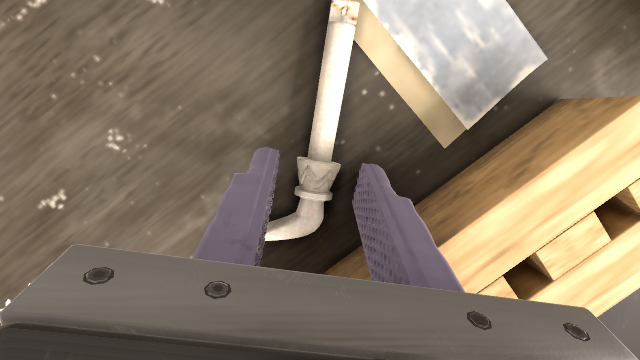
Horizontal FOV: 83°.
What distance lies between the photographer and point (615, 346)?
0.234 feet

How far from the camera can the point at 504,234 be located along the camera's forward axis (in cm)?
16.4

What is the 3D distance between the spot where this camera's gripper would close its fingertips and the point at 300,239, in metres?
0.04

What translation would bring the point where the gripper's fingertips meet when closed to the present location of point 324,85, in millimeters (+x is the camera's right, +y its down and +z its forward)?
(4, -46, -2)

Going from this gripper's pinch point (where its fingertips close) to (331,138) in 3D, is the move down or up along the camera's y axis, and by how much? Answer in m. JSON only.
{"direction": "up", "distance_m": 0.020}

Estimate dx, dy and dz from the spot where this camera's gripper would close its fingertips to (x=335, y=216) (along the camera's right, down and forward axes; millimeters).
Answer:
(10, 22, 25)

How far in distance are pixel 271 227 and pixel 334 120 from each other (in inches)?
2.55

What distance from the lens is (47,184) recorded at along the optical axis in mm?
196

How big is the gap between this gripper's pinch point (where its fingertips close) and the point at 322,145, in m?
0.02

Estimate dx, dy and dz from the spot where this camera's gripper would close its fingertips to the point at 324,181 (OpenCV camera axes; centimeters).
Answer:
(0.4, 0.2, 0.4)

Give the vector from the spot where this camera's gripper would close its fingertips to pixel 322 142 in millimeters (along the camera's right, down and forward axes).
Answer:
(3, -18, 1)

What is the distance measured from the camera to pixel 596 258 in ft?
0.56

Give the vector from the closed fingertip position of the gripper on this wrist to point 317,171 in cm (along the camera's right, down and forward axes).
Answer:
(0.0, -0.3, 0.1)

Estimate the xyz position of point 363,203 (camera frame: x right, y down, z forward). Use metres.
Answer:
(0.020, 0.011, 0.164)

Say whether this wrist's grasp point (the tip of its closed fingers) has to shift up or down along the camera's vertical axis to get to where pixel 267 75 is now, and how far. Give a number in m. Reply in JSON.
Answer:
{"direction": "up", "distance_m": 0.054}

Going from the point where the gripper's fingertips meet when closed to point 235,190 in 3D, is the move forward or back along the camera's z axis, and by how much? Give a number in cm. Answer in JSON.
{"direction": "back", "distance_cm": 5.7}

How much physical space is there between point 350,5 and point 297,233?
4.69 inches

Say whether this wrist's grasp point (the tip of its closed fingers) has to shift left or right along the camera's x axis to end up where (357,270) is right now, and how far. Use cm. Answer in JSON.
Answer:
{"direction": "right", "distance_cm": 2.1}

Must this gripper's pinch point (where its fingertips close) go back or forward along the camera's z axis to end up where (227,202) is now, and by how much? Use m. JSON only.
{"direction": "back", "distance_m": 0.067}
